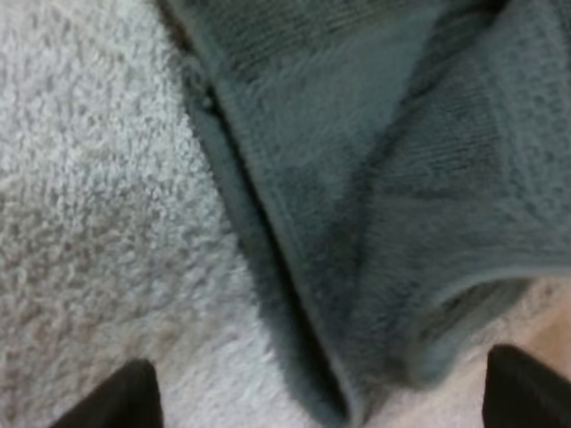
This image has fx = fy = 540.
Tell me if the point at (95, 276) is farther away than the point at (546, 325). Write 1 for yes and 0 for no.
0

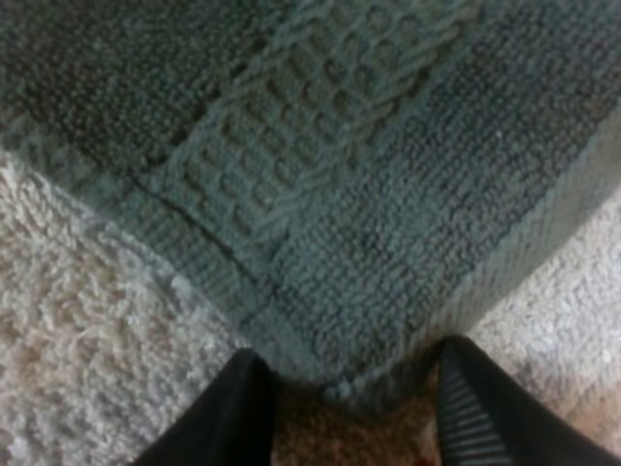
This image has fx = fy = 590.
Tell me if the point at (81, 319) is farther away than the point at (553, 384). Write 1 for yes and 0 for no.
0

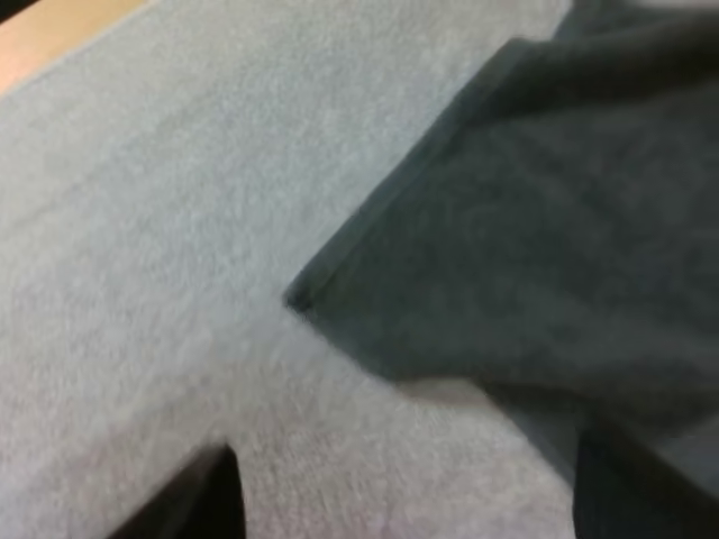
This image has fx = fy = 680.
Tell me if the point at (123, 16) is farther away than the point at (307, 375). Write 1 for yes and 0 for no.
1

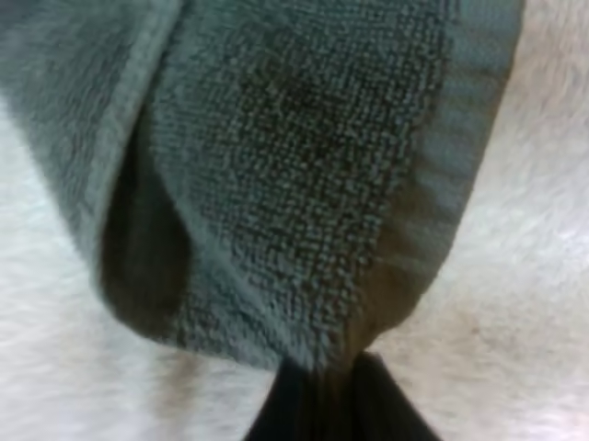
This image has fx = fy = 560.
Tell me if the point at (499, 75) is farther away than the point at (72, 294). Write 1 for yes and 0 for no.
0

